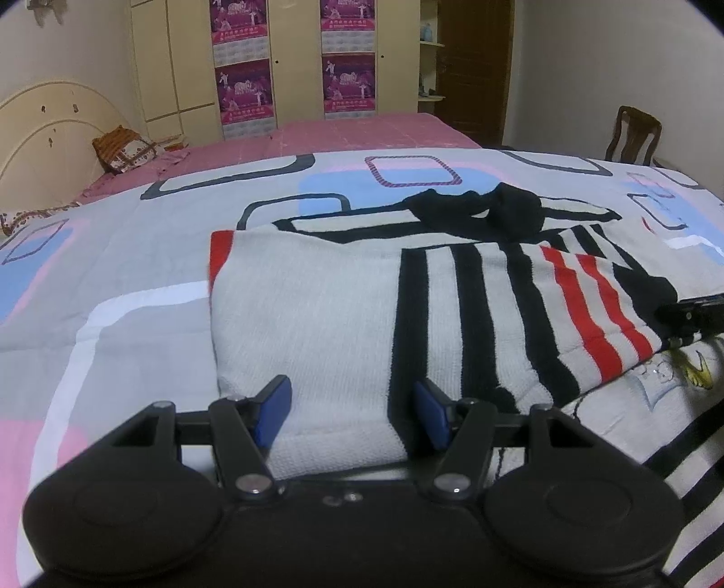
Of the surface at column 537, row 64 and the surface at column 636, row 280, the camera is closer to the surface at column 636, row 280.
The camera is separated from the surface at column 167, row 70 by 1625 mm.
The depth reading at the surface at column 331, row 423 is 144 mm.
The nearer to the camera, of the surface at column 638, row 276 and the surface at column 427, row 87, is the surface at column 638, row 276.
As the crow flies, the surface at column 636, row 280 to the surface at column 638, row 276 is 11 mm.
